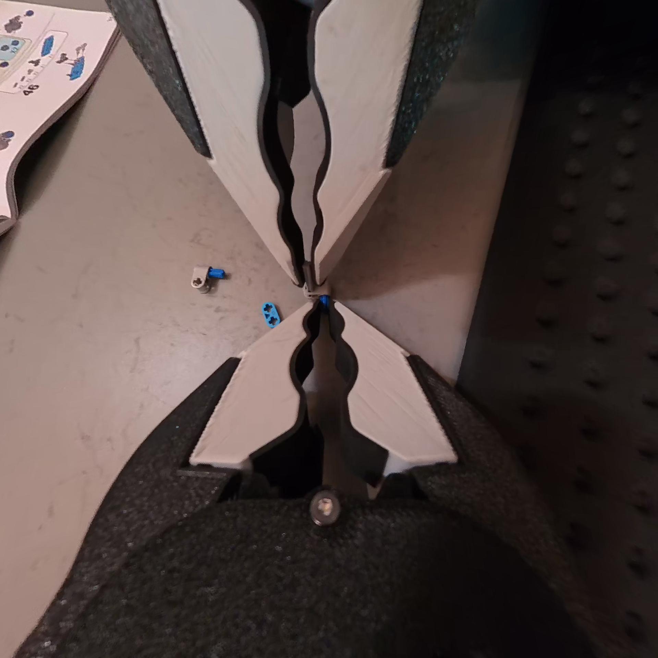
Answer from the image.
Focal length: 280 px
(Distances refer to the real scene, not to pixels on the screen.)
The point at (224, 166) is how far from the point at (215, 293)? That's roughly 0.081 m.
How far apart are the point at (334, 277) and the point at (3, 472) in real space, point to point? Roughly 0.198 m in a straight line.
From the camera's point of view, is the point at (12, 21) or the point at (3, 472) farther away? The point at (12, 21), it's more distant.
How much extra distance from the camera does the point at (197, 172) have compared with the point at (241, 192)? The point at (197, 172) sits 0.080 m further back.
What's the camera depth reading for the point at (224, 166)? 0.093 m.
